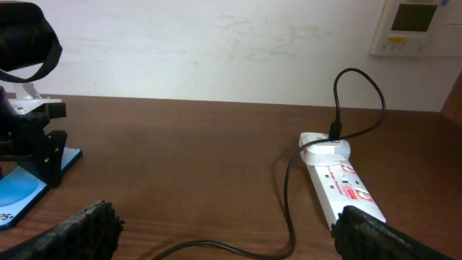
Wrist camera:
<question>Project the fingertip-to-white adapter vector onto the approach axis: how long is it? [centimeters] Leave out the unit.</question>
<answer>17.8</answer>
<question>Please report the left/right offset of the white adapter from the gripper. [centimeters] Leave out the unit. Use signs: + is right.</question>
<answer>15.1</answer>
